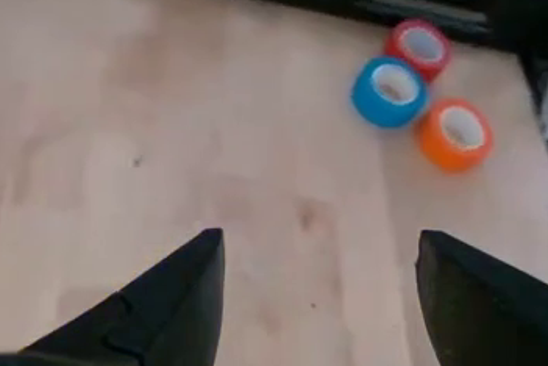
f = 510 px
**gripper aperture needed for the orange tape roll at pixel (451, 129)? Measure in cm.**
I'd say 6.0 centimeters.

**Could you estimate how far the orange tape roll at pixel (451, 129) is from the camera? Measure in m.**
About 0.446 meters from the camera.

